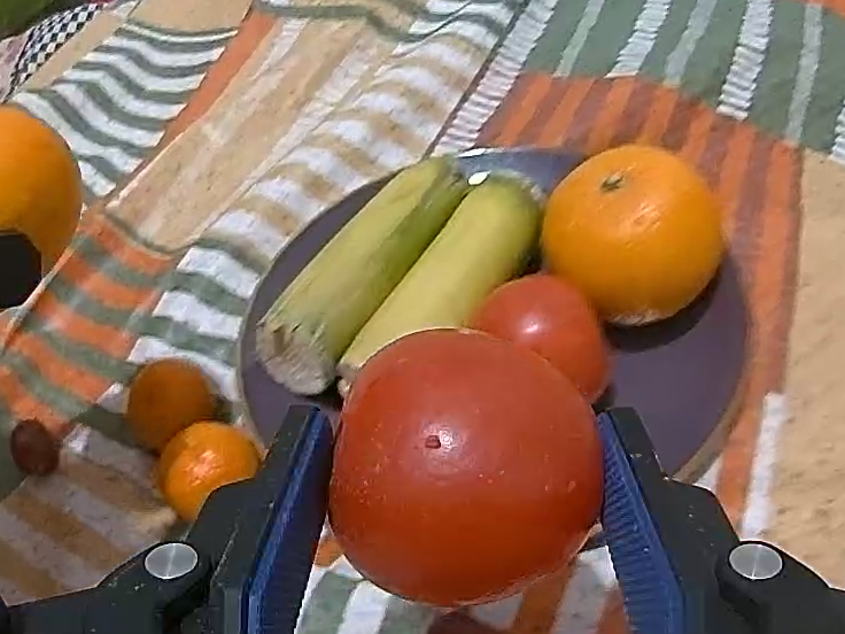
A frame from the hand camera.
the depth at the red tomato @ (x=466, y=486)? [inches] Roughly 3.8 inches from the viewpoint.
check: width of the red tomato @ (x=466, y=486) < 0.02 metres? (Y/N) N
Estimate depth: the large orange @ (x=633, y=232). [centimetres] Close to 23.4 centimetres.
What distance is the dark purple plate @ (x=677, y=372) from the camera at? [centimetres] Approximately 23.9 centimetres.
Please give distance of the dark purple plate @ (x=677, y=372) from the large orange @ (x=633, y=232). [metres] ~0.052 metres
